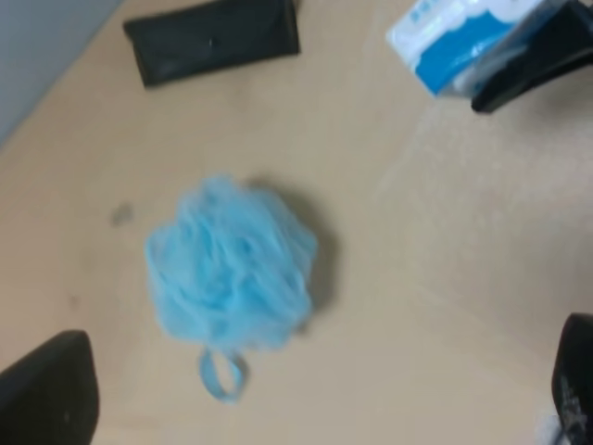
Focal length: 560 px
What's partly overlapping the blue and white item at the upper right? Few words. a black, elongated object
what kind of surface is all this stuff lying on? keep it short a plain beige surface
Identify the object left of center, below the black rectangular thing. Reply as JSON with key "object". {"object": "light blue mesh bath puff"}
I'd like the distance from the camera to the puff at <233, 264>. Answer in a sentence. The camera is separated from the puff at <233, 264> by 41.2cm.
